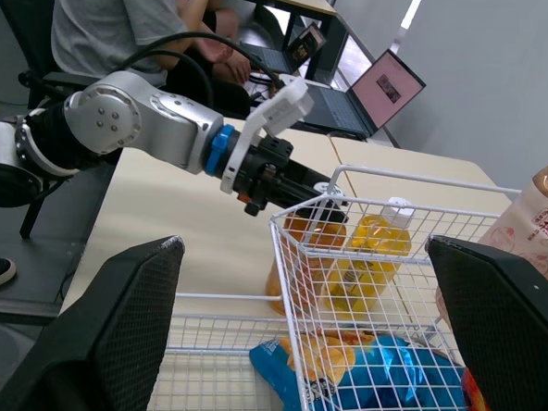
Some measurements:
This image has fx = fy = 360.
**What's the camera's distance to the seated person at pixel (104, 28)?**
95.4 cm

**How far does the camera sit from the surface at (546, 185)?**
21.3 cm

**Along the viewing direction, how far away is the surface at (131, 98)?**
30.8 cm

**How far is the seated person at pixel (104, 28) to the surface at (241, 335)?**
92.7 cm

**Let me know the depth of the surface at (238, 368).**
35.2 cm

